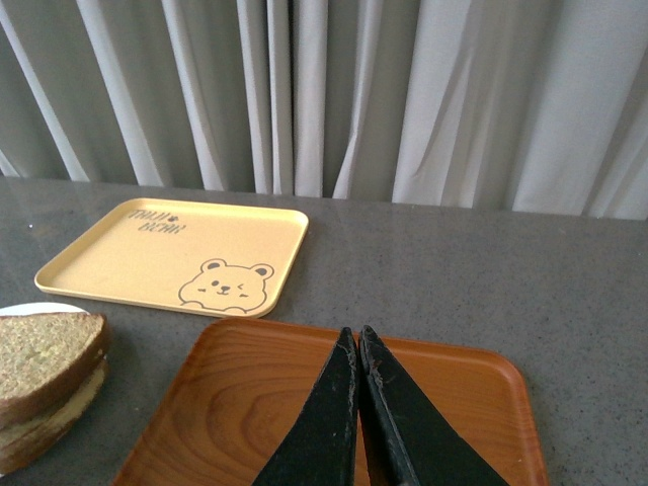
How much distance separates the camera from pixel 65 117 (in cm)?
67.6

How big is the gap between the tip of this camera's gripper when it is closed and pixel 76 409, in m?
0.295

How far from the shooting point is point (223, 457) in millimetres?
311

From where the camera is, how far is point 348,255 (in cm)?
53.3

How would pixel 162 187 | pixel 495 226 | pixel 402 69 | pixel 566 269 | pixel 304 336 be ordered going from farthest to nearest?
pixel 162 187, pixel 495 226, pixel 402 69, pixel 566 269, pixel 304 336

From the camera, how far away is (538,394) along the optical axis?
35.2 centimetres

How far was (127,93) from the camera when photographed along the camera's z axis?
0.618 m

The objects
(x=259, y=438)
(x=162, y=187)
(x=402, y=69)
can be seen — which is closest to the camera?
(x=259, y=438)

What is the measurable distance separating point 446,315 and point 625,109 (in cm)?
34.9

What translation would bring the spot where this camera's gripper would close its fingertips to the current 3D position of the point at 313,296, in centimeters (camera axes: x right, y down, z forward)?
(-2.0, 3.3, 36.6)

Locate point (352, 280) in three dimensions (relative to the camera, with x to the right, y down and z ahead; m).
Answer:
(0.035, 0.040, 0.489)

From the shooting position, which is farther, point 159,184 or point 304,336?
point 159,184

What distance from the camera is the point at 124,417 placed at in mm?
343

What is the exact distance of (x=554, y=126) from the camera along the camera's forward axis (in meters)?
0.526

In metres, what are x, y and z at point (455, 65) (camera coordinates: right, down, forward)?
(0.159, -0.222, 0.488)

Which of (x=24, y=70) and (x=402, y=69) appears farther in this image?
(x=24, y=70)

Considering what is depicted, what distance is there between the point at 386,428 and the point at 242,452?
0.285m

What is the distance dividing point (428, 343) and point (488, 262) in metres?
0.183

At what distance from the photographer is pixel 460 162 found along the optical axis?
1.900 feet

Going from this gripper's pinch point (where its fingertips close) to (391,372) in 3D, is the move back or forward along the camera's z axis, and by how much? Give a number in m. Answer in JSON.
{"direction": "back", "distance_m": 0.020}

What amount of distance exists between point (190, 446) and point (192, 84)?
48.7cm

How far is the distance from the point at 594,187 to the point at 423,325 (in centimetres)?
35.7

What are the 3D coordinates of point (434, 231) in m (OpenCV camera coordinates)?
(0.160, -0.024, 0.582)

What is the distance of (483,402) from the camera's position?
13.59 inches

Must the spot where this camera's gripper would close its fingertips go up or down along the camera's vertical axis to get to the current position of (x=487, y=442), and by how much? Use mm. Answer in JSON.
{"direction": "down", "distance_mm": 132}

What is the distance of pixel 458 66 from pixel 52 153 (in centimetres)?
72.3
